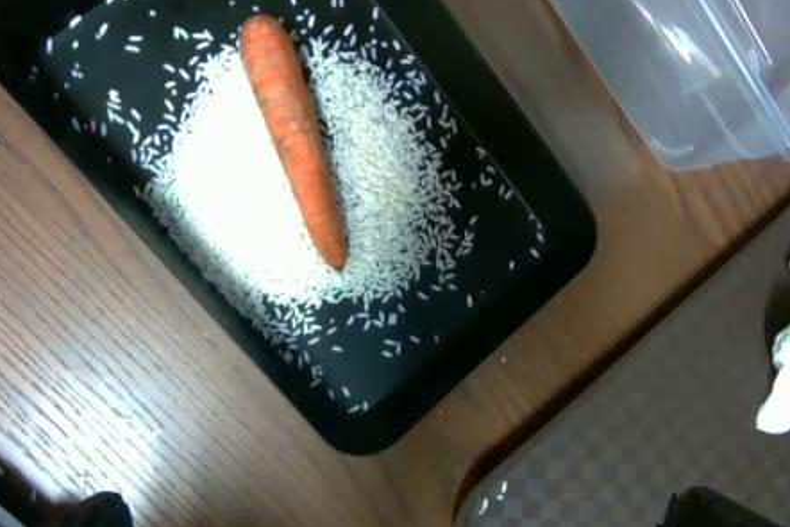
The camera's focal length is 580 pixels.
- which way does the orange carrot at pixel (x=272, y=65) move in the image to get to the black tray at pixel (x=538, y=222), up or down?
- Down
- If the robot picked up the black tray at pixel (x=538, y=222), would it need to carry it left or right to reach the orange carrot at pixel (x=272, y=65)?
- Left
